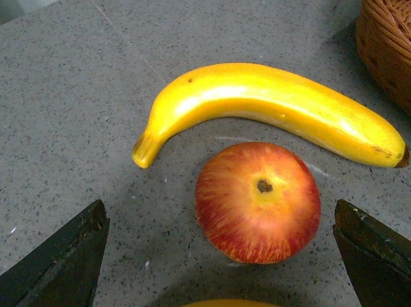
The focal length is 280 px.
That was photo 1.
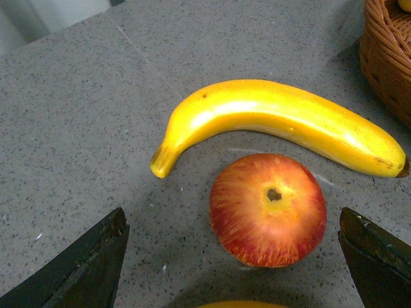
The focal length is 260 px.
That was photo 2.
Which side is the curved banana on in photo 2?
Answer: right
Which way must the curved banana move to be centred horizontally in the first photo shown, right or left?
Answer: left
